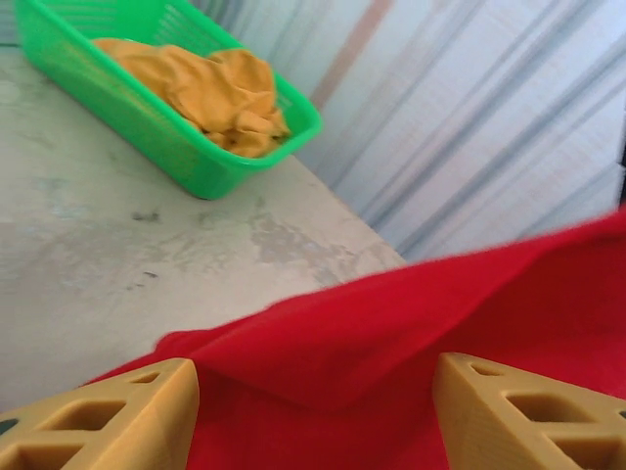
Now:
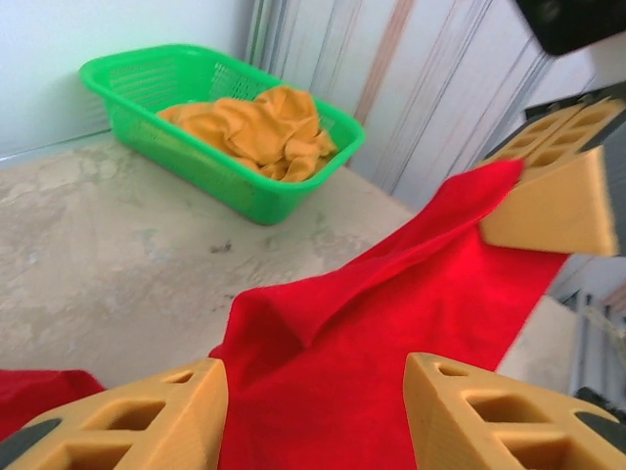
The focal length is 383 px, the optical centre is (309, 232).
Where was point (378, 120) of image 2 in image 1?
[333, 112]
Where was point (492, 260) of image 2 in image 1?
moved
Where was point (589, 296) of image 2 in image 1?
hidden
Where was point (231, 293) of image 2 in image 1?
[153, 270]
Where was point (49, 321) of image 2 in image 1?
out of view
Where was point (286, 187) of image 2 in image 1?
[234, 161]
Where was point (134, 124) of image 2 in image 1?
[55, 45]
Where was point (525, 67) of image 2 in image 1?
[482, 94]
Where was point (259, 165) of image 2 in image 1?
[204, 131]
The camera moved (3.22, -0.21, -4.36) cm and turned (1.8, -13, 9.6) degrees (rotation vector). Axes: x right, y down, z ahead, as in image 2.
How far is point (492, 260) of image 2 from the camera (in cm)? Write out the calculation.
Same point in image 1: it moved, so can't triangulate
Depth by eye ~ 13.6 cm
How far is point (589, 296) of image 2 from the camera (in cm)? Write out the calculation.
Same point in image 1: hidden, so can't triangulate
Depth by eye ~ 61.6 cm
